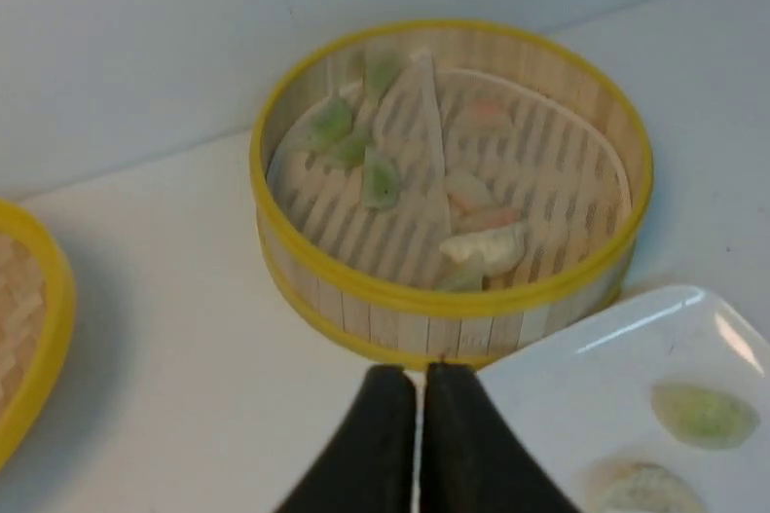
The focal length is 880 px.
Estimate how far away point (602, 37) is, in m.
0.76
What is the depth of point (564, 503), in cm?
8.1
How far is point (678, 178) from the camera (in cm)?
65.3
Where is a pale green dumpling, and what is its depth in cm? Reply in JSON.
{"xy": [708, 420], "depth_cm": 51.4}
